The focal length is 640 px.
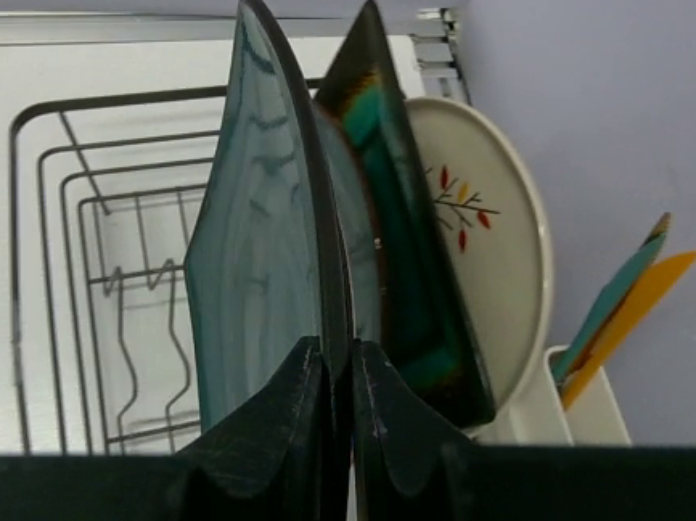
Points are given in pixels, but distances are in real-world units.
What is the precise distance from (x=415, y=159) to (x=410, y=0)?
1.232 ft

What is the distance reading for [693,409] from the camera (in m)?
0.40

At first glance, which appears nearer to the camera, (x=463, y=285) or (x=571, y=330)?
(x=463, y=285)

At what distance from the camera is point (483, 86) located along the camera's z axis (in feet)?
1.99

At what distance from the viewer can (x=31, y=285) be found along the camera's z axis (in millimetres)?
442

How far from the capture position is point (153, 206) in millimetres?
481

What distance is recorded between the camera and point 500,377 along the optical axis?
33.2 centimetres

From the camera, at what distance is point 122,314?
0.45m

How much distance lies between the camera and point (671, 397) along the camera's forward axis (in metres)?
0.42

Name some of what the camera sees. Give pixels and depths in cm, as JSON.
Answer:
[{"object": "round cream plate", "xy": [491, 240], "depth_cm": 33.9}, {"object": "teal-blue plate", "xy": [261, 240], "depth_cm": 19.6}, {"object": "white utensil holder", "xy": [597, 389], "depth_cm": 37.0}, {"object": "teal utensil", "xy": [608, 303], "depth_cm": 33.2}, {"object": "black square plate", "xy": [412, 264], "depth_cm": 30.1}]

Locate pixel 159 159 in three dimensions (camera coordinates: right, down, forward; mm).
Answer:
(-148, -79, 495)

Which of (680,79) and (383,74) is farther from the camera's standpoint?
(680,79)

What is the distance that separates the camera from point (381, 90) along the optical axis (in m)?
0.32

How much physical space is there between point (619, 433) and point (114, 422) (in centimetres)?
31.7

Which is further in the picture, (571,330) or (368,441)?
(571,330)

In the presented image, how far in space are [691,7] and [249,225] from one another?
1.021ft

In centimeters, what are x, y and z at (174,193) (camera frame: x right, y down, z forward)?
(-13.5, -5.2, 48.9)

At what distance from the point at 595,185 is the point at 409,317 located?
0.781 ft
